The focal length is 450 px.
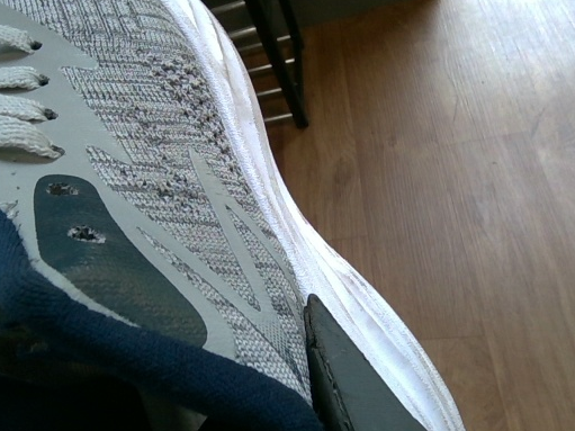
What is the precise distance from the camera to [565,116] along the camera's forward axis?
0.62 metres

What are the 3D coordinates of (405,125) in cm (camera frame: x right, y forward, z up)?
(17.6, 67.9, 13.5)

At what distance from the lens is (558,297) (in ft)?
1.76

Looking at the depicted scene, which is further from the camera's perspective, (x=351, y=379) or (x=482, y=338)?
(x=482, y=338)

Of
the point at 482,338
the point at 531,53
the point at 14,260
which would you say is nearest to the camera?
the point at 14,260

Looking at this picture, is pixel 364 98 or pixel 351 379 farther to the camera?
pixel 364 98

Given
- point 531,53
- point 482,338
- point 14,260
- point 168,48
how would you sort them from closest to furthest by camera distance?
point 14,260 → point 168,48 → point 482,338 → point 531,53

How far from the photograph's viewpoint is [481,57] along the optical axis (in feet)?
2.28

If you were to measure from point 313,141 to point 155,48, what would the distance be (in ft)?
2.00

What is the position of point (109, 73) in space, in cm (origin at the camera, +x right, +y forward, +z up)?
(-4.2, 10.4, 3.4)

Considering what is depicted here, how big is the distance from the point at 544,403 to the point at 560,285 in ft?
0.44

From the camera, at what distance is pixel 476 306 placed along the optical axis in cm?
55.2

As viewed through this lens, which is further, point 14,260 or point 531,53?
point 531,53

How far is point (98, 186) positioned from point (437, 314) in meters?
0.54

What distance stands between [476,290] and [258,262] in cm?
53.6

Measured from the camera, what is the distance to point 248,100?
148mm

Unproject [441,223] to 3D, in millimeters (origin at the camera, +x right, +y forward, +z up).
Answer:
(203, 604, -10)

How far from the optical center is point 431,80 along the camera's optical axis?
70.0 cm

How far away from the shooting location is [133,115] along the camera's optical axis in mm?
97

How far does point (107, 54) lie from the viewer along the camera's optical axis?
0.11 m

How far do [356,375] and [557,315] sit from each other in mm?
551

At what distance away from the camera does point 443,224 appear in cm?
60.3

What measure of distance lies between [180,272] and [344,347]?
0.102 feet
